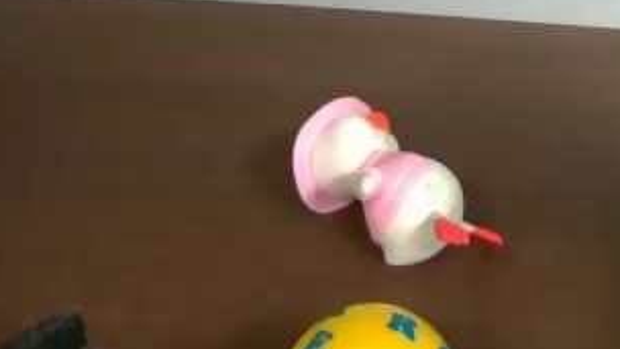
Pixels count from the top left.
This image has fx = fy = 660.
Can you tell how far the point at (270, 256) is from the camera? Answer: The point at (270, 256) has a depth from the camera of 356 millimetres.
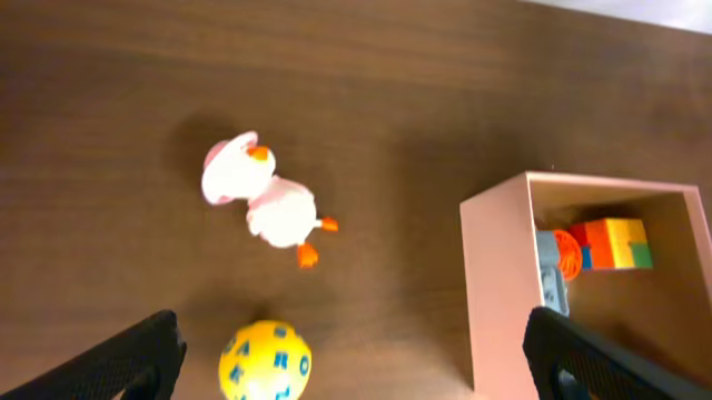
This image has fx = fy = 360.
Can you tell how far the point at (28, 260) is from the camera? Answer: The point at (28, 260) has a depth from the camera of 282 millimetres.
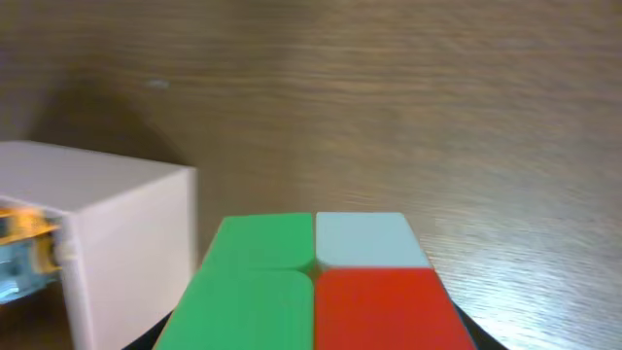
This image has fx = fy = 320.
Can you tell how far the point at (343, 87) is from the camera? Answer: The point at (343, 87) has a depth from the camera of 203 millimetres.
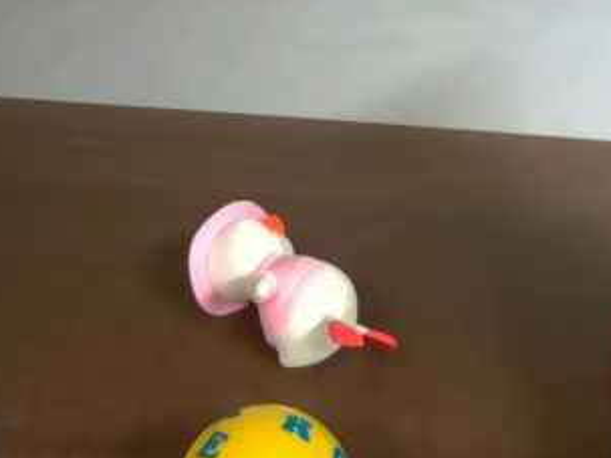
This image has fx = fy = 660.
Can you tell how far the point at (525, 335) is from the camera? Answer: The point at (525, 335) has a depth from the camera of 380 millimetres.
